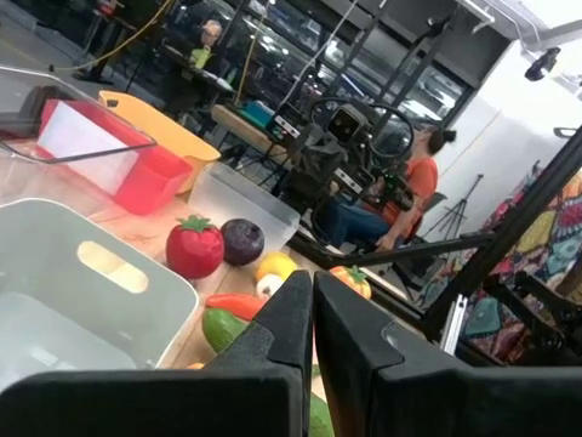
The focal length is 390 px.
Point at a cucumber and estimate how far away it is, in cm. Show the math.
Location: (224, 327)
Edge pixels: (206, 337), (230, 313)
Apparent size = √((230 − 206)² + (337 − 313)²) = 34 px
Physical size ≈ 3.0 cm
Distance = focal length × physical size ÷ apparent size = 390 × 3.0 ÷ 34 = 34.4 cm
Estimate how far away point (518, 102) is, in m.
3.930
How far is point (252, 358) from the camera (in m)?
0.061
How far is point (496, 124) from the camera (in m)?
4.047
